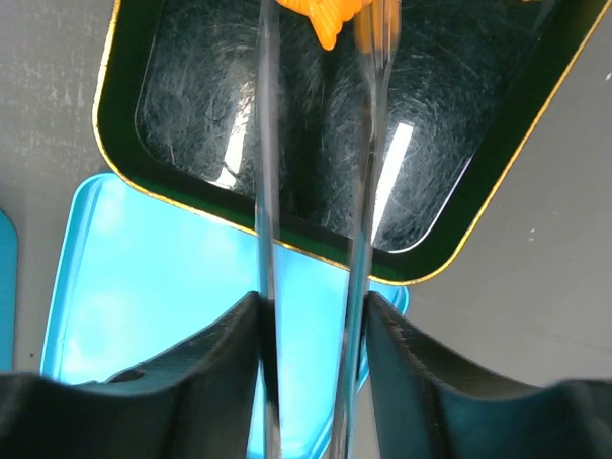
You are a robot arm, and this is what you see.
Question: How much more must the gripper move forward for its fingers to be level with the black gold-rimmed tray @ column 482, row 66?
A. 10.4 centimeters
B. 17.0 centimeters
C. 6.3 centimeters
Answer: A

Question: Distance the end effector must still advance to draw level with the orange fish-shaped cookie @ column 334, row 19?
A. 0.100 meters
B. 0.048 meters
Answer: A

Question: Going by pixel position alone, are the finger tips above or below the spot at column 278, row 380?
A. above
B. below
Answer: A

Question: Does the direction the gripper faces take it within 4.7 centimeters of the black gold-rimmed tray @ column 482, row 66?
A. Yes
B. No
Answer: B

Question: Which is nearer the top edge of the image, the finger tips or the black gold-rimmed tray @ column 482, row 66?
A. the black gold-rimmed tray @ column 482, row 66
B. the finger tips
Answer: A

